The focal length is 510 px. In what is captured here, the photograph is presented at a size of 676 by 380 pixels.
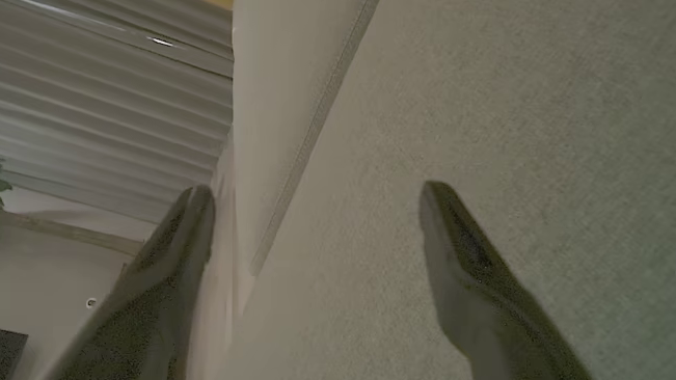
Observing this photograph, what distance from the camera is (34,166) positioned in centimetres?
399.5

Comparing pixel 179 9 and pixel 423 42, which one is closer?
pixel 423 42

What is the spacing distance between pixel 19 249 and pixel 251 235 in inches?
133.45

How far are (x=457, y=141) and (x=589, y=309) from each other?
3.81 inches

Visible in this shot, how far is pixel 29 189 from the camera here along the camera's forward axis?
13.365 feet

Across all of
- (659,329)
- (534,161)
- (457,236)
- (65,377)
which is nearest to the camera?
(65,377)

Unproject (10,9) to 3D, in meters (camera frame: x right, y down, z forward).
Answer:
(-2.321, -1.277, 3.415)

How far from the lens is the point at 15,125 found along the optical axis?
12.466ft

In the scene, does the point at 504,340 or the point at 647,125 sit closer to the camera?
the point at 504,340

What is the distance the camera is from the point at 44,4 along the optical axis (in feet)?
11.268

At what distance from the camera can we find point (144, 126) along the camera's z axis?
3.984 meters

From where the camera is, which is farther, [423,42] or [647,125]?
[423,42]

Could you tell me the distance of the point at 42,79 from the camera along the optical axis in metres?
3.674

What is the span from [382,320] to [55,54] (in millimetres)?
4103

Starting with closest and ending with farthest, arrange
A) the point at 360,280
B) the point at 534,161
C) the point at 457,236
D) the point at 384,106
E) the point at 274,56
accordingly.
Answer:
the point at 457,236, the point at 534,161, the point at 360,280, the point at 384,106, the point at 274,56

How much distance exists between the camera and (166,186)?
4252 millimetres

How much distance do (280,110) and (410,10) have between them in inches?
16.73

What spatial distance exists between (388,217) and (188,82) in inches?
153.10

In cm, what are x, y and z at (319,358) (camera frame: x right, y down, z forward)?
(-1.1, 10.0, 30.9)

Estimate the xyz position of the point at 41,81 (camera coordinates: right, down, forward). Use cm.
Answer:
(-223.4, -81.4, 367.9)

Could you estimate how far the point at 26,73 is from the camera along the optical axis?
11.914 feet

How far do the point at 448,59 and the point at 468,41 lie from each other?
16 mm

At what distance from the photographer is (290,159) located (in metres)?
0.692
